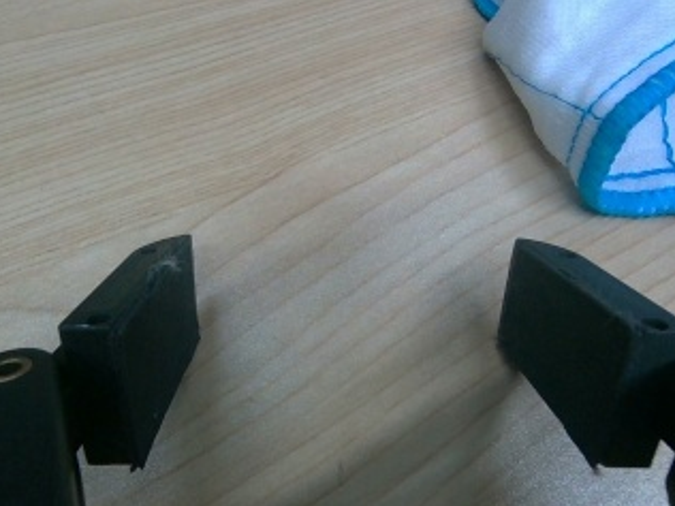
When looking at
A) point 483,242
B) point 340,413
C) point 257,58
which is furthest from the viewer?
point 257,58

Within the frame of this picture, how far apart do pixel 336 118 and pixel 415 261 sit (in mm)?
50

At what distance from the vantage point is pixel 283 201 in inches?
4.72

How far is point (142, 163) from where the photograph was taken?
12.3 cm

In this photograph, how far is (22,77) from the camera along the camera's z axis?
0.135m

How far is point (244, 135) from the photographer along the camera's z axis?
130 mm

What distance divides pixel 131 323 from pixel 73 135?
89 millimetres

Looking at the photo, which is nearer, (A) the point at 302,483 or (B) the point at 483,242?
(A) the point at 302,483

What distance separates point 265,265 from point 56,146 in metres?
0.071

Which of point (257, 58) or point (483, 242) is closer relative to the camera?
point (483, 242)

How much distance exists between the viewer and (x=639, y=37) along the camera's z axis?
0.114m

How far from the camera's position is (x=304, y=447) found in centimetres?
9.3

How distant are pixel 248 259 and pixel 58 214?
2.01 inches

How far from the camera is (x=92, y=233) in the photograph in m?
0.112

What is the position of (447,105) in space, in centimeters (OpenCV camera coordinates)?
(3.2, -4.3, 13.9)

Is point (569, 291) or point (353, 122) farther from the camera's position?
point (353, 122)

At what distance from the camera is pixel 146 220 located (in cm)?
11.5

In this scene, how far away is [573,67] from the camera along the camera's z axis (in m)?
0.119

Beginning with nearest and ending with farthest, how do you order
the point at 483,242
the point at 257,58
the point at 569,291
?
the point at 569,291 < the point at 483,242 < the point at 257,58

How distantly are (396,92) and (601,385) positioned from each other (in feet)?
0.328

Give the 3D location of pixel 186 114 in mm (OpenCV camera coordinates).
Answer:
(-44, -40, 132)

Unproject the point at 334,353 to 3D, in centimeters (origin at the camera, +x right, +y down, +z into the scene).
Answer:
(-0.1, 2.2, 10.2)

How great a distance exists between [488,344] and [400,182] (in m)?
0.047
